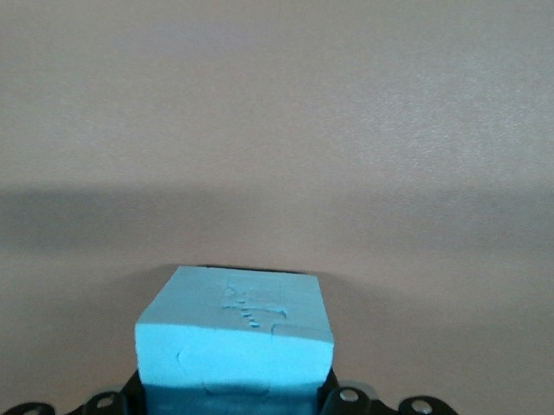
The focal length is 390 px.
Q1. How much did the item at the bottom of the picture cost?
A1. The photo doesn't show its price, so I can't tell.

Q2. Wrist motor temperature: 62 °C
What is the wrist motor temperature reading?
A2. 62 °C

Q3. Taking depth into account, what's the distance between the light blue block at (x=232, y=342) and the point at (x=81, y=189)? [cm]
A3. 11.2 centimetres

Q4. The point at (x=222, y=94) is how far from the camera? [cm]
A4. 17.3 centimetres

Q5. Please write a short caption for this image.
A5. A scuffed blue block between black gripper parts in front of a plain greyish surface.

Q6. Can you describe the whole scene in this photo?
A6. A blue block with a dented, scuffed surface sits at the bottom of the view, with black parts holding round metal fasteners on either side of it. Behind it is a plain greyish-beige surface with a darker shadowy band running across it.

